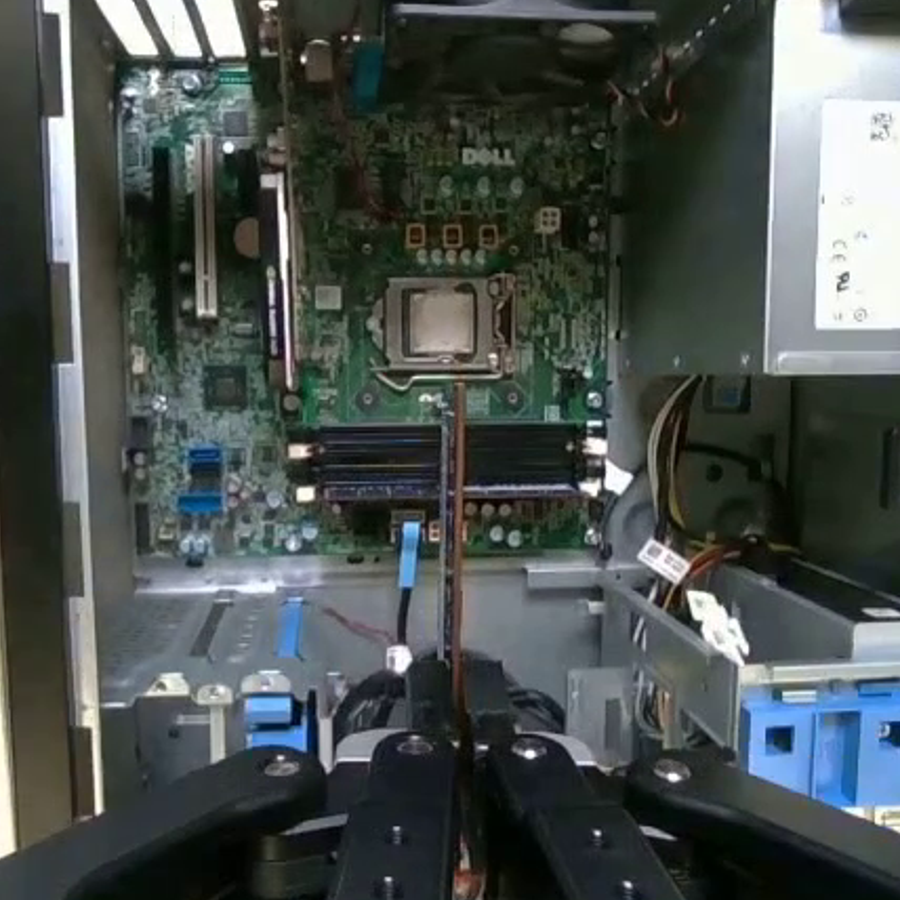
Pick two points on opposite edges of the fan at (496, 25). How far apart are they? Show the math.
Physical size ≈ 9.0 cm
Edge pixels: (387, 25), (652, 25)
Size in the image = 652 - 387 = 265 px
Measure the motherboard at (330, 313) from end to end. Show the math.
Physical size ≈ 24.3 cm
Edge pixels: (127, 313), (606, 313)
Size in the image = 606 - 127 = 479 px
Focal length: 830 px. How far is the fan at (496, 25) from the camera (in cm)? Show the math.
Distance = focal length × physical size / size in the image = 830 × 9.0 / 265 = 28.2 cm
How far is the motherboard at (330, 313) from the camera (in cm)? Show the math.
Distance = focal length × physical size / size in the image = 830 × 24.3 / 479 = 42.1 cm
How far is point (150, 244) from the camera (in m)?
0.41
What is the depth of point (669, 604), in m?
0.43
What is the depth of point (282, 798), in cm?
10.4
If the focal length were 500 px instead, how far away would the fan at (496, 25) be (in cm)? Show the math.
Distance = focal length × physical size / size in the image = 500 × 9.0 / 265 = 17.0 cm
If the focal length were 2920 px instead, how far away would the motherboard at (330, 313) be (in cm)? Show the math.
Distance = focal length × physical size / size in the image = 2920 × 24.3 / 479 = 148.1 cm
